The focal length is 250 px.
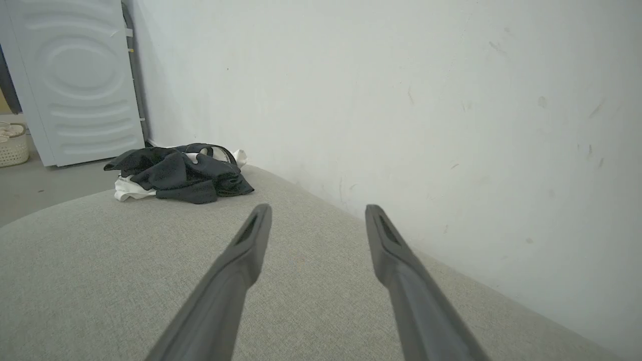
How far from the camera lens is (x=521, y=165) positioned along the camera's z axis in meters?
0.381

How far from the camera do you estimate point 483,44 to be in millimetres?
370

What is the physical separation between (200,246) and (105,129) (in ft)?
4.768

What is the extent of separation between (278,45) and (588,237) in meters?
0.739

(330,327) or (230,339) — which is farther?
(330,327)

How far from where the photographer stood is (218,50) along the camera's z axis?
0.839 m

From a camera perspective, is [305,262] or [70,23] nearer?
[305,262]

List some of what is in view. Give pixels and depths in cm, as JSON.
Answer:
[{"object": "garment", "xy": [176, 173], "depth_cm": 42.3}]

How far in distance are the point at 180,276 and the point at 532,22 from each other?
1.862 ft

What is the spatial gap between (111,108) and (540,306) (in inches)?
72.94

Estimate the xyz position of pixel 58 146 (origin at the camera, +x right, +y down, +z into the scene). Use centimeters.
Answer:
(-130.6, -16.6, 120.3)

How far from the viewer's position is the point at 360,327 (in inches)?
9.99

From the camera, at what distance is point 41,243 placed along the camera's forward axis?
1.062ft

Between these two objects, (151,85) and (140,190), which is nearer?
(140,190)

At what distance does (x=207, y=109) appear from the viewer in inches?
39.81

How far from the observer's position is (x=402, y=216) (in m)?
0.551

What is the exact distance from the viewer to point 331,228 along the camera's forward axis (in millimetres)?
421

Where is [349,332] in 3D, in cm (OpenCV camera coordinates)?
(3.2, 15.4, 24.8)
